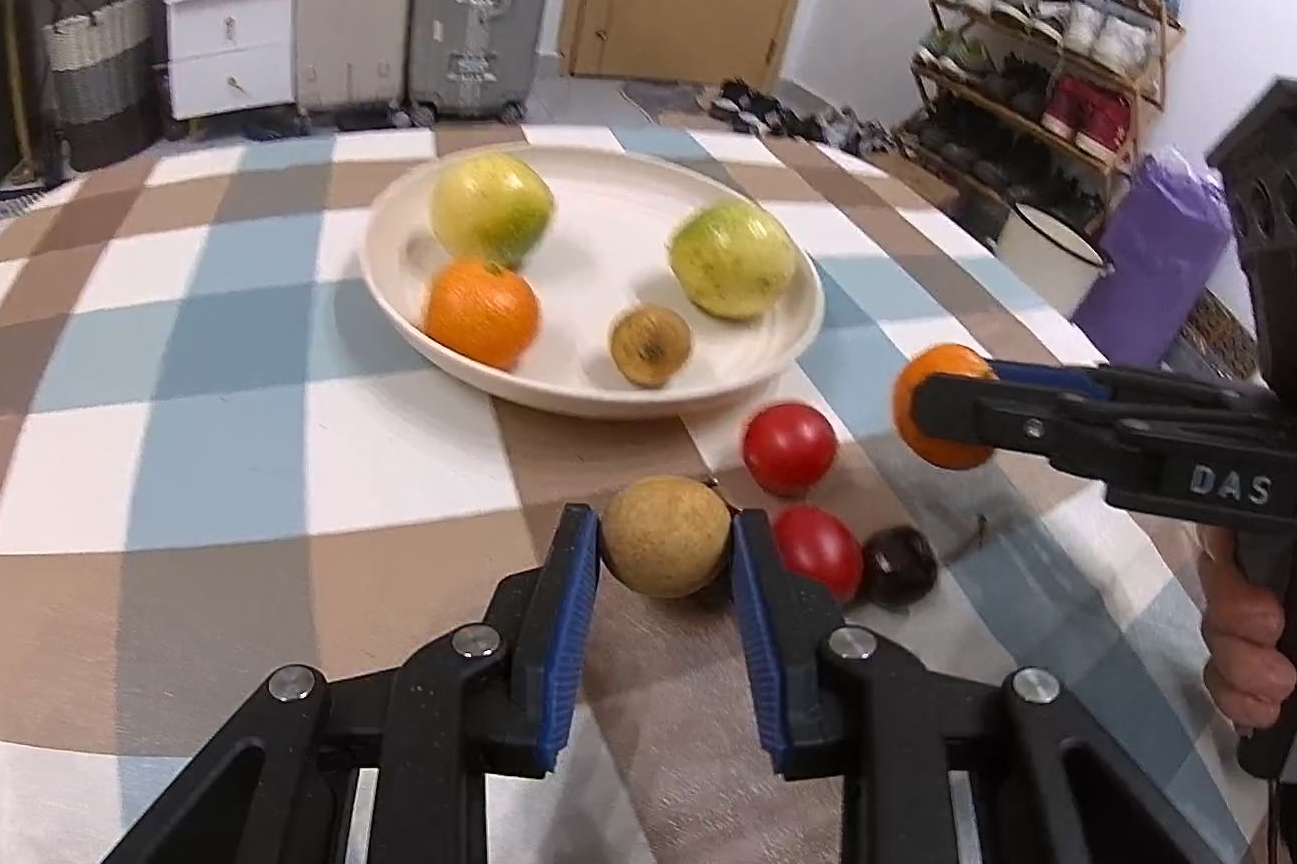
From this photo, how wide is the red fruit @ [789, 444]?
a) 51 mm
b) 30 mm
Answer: b) 30 mm
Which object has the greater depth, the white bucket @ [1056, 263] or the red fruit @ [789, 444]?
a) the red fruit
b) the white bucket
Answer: b) the white bucket
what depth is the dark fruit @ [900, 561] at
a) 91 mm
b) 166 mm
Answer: b) 166 mm
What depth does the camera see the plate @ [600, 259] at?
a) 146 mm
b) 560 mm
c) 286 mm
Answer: c) 286 mm
